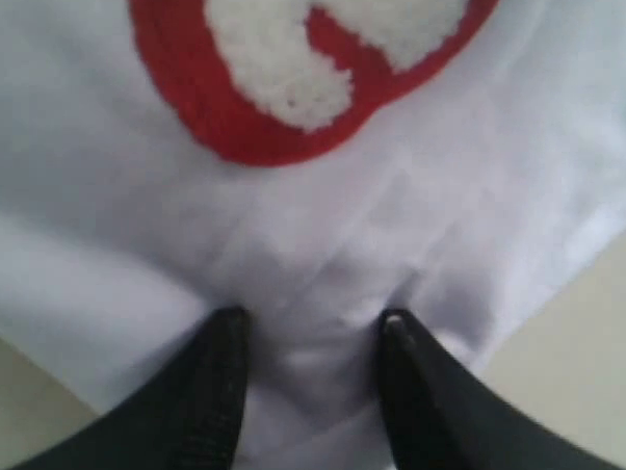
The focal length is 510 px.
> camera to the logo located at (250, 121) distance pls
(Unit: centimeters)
roughly 8.6 cm
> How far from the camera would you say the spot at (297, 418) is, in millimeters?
roughly 128 mm
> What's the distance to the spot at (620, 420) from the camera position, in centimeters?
roughly 16.5 cm
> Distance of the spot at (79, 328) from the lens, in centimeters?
roughly 9.7 cm
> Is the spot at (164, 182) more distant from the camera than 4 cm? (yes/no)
yes
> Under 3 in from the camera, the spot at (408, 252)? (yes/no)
no
